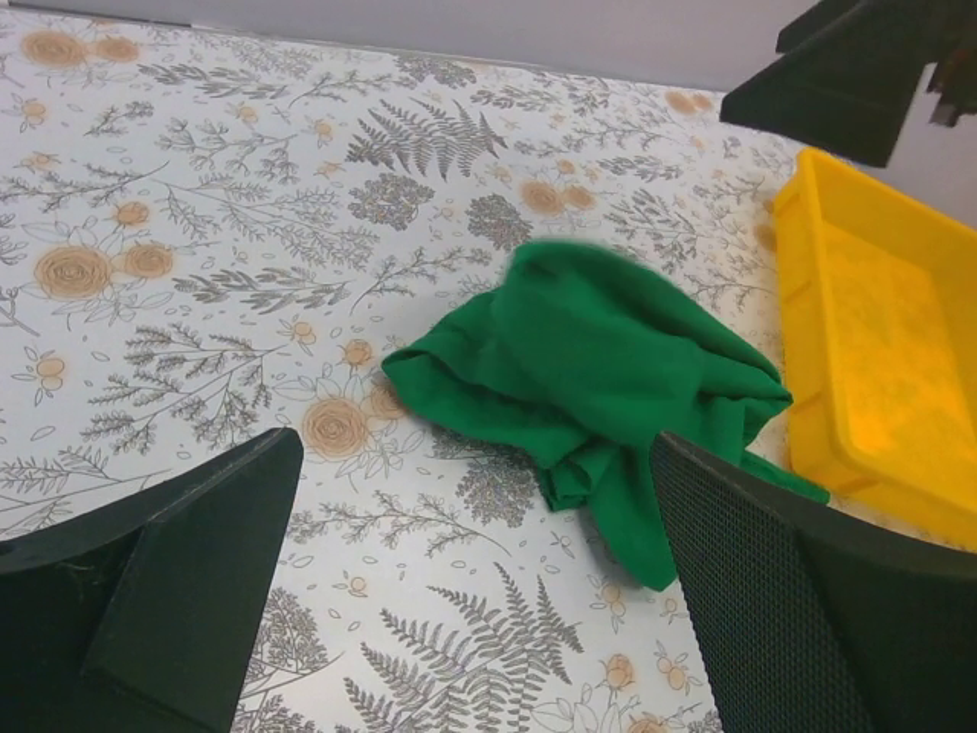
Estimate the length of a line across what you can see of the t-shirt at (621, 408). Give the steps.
Real size: about 16.0 cm
Edge pixels: (548, 506), (700, 305)
Apparent size = sqrt((700 - 548)^2 + (506 - 305)^2) = 252 px
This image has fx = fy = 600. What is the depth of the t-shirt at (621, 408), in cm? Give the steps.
Distance = focal length * real size / apparent size = 600 * 16.0 / 252 = 38.1 cm
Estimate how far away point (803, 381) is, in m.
0.482
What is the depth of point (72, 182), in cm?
38.4
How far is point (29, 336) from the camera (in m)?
0.328
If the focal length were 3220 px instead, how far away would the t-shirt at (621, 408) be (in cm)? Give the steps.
Distance = focal length * real size / apparent size = 3220 * 16.0 / 252 = 204.4 cm
